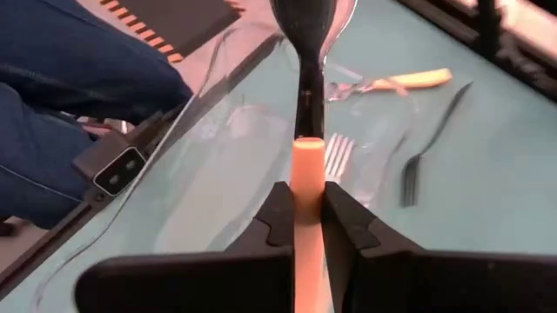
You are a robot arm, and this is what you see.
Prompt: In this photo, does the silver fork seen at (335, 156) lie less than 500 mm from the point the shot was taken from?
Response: Yes

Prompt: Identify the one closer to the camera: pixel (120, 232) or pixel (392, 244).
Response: Pixel (392, 244)

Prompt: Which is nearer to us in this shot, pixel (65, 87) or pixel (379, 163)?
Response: Pixel (379, 163)

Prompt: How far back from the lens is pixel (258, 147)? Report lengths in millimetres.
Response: About 310 mm

